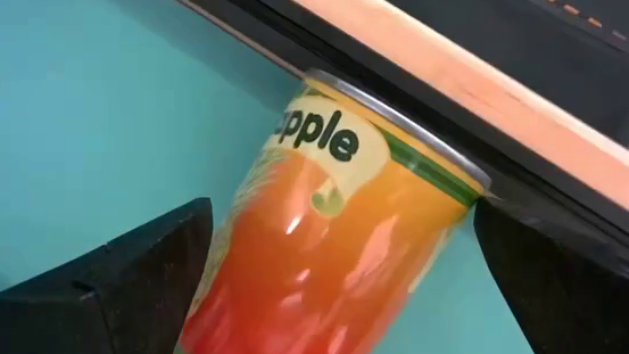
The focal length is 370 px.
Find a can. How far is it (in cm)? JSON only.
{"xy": [356, 195], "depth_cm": 9.3}
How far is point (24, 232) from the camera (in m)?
0.18
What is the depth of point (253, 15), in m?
0.15
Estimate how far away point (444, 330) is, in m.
0.16
